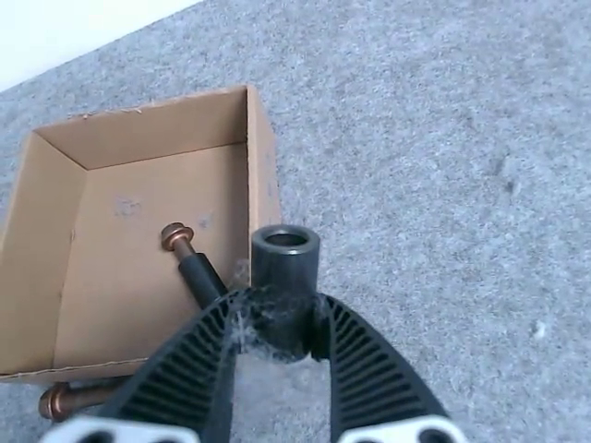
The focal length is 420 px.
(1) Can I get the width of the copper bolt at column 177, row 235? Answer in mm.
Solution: 18 mm
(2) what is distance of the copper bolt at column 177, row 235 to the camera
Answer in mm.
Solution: 257 mm
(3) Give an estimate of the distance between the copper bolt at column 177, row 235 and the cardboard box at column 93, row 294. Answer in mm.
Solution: 68 mm
